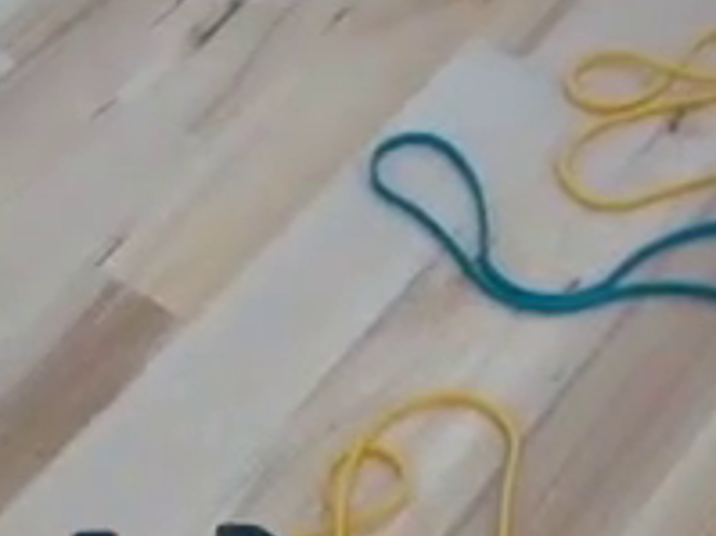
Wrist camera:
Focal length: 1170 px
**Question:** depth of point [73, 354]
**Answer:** 34.3cm

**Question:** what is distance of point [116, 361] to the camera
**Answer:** 34.2cm

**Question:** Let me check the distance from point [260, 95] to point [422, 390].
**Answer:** 13.1cm

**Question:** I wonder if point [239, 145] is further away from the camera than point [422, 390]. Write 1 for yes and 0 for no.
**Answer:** 1

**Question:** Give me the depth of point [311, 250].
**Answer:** 36.9cm

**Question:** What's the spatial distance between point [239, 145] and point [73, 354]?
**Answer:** 9.7cm

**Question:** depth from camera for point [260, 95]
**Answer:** 41.3cm

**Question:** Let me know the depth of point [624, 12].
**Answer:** 43.5cm

